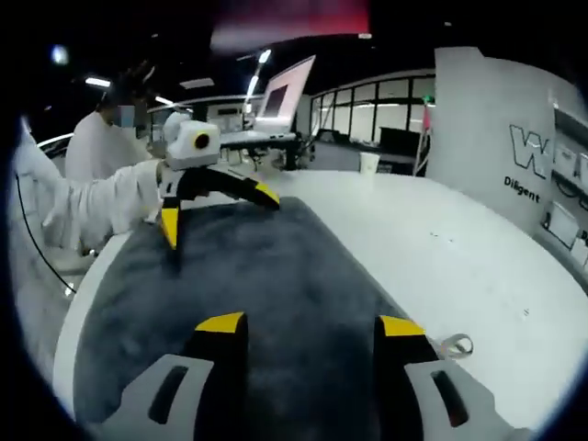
Find the distance between the surface at (167, 340) and the camera. Reply in plain English.
It's about 109 mm away.
how far is the surface at (288, 200) from the surface at (367, 223) in real life
Reply in plain English.
Approximately 162 mm.
Tell me if the surface at (288, 200) is nearer to the camera than 190 mm.
nope
Distance of the surface at (274, 243) from the lens? Reply in plain English.
The surface at (274, 243) sits about 251 mm away.
